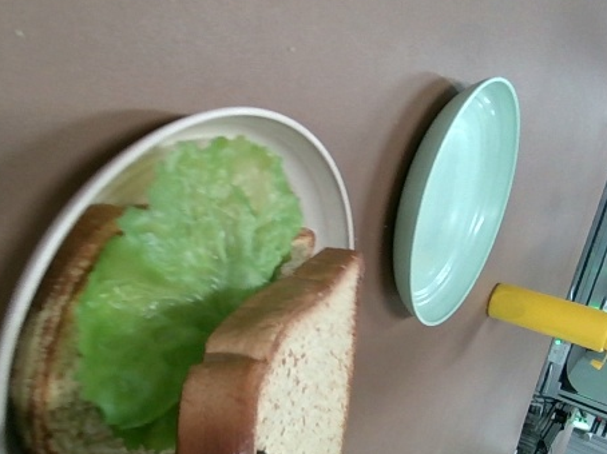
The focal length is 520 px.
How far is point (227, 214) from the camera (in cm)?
19.4
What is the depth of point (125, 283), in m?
0.173
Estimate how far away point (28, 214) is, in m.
0.172
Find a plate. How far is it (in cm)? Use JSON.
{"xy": [459, 179], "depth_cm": 44.3}
